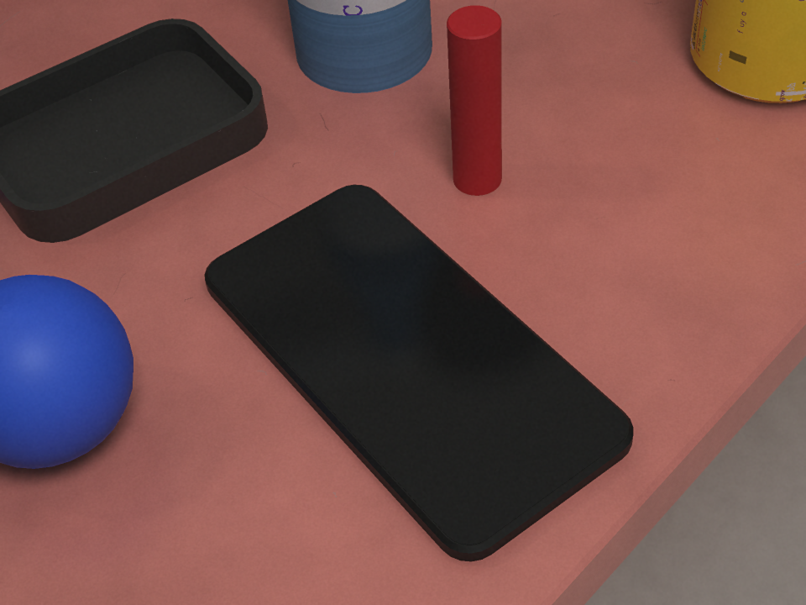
- How far apart, point to point, are the cylinder near column 475, row 98 and the tray near column 122, row 128?
- 15.9 cm
- How far apart, point to point, are the ball near column 58, row 370 and the phone near column 420, row 370?
- 11.9 cm
- How far apart, point to point, are pixel column 554, row 495 and pixel column 582, row 385?
- 4.3 cm
- How far apart, point to point, are pixel column 238, row 443 and pixel column 719, row 462?
- 93.7 cm
- How far apart, point to point, are pixel column 393, row 102 and pixel column 542, row 214?
- 9.0 cm
- What depth does the camera see the phone near column 420, row 370 at?
- 43.0 cm
- Judge whether the ball near column 58, row 370 lies more than 20 cm away from the camera.
- yes
